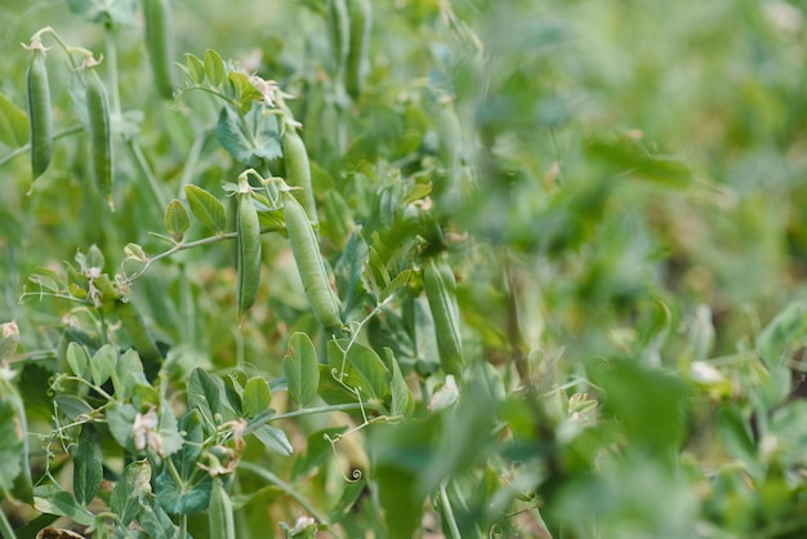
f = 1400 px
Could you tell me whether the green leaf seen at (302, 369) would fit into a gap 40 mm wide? Yep
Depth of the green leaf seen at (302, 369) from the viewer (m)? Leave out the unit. 0.662
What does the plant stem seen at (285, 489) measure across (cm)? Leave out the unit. 0.4
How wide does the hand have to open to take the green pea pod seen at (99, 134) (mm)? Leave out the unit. 11
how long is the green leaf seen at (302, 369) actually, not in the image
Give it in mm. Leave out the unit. 36
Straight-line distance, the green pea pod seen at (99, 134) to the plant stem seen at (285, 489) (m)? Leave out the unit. 0.210
